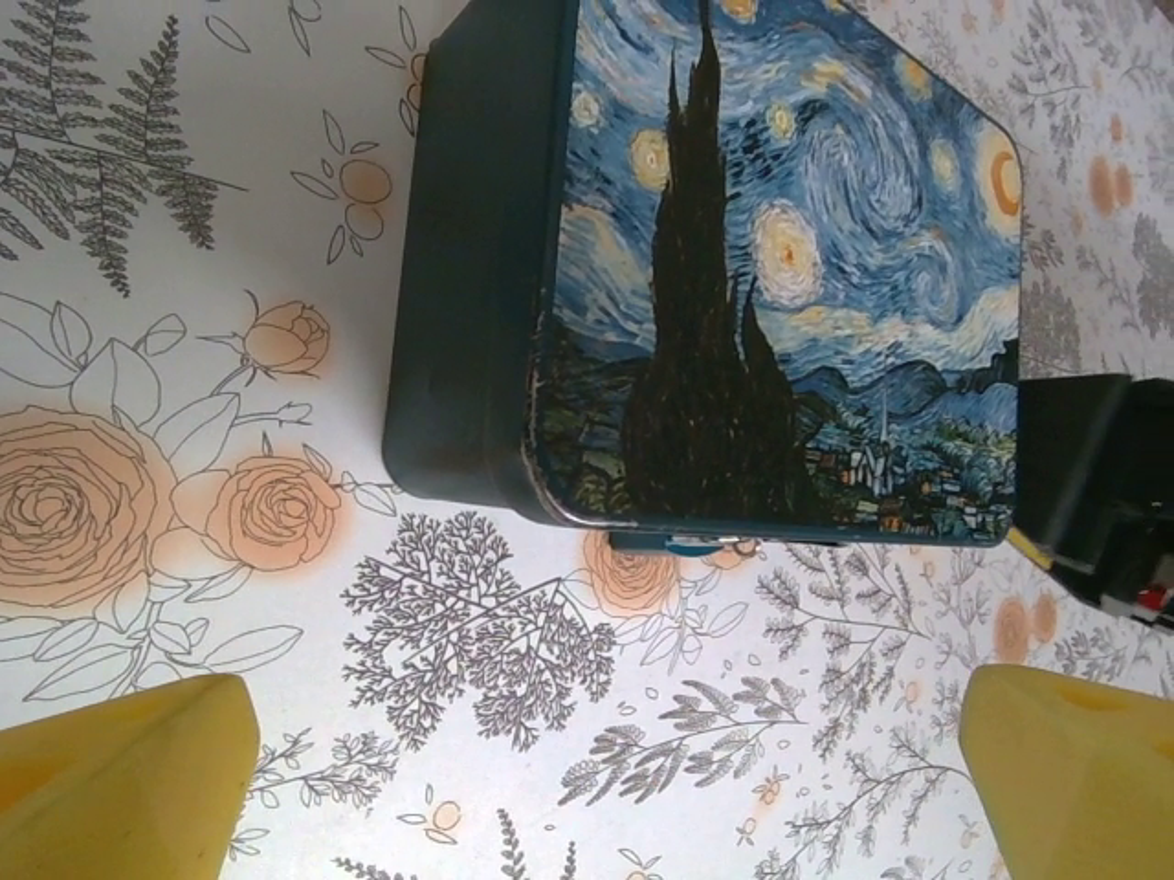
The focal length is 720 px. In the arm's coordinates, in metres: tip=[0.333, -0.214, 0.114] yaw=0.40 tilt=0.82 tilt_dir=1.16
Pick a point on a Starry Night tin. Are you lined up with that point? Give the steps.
Starry Night tin: pixel (791, 259)
Where the gripper would land if lowered vertically: (355, 611)
Error right in the picture ~ 0.066 m
Error up in the picture ~ 0.077 m
Picture right, in the arm's axes = (cos(yaw), sin(yaw)) = (cos(0.40), sin(0.40)) = (0.921, 0.389)
Picture up, in the arm's axes = (-sin(yaw), cos(yaw)) = (-0.389, 0.921)
Move = error right * picture right + error up * picture up = 0.066 * (0.921, 0.389) + 0.077 * (-0.389, 0.921) = (0.031, 0.097) m
Goal = tip + move = (0.333, -0.214) + (0.031, 0.097) = (0.364, -0.117) m
Distance to move = sqrt(0.031**2 + 0.097**2) = 0.102 m
Lined up (within 0.02 m)? 0.102 >= 0.02, so no
